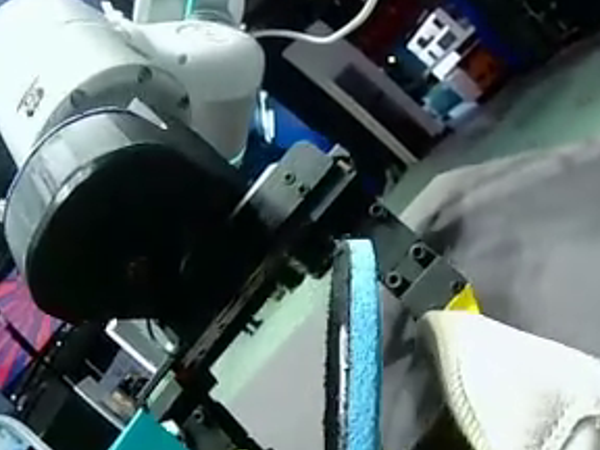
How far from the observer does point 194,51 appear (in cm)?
28.4

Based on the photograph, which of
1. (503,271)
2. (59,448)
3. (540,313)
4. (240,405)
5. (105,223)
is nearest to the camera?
(105,223)

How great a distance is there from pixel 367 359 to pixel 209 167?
8.6 centimetres

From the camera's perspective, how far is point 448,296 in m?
0.136

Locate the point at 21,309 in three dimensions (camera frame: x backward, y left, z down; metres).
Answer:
(-6.647, 4.991, 1.279)

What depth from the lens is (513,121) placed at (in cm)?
368.4

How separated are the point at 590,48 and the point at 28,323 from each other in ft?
29.306

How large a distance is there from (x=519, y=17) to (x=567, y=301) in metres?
5.417

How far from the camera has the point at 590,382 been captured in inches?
3.12

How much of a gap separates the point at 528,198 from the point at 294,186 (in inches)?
13.20

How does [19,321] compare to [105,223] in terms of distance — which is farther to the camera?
[19,321]

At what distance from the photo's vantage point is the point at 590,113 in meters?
2.370

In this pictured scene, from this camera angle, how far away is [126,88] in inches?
7.55

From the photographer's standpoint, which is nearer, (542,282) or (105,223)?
(105,223)

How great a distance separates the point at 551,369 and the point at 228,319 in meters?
0.118

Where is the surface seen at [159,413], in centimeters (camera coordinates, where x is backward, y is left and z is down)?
(-16.9, 6.1, 7.8)

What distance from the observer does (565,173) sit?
0.365 meters

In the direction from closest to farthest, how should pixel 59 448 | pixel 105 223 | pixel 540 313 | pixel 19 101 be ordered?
pixel 105 223, pixel 19 101, pixel 540 313, pixel 59 448

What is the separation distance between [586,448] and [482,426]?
25mm

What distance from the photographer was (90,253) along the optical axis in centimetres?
12.0

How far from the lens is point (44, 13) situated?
22.2 centimetres

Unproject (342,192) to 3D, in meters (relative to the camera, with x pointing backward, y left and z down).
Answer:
(-0.151, -0.014, -0.011)

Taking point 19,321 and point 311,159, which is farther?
point 19,321
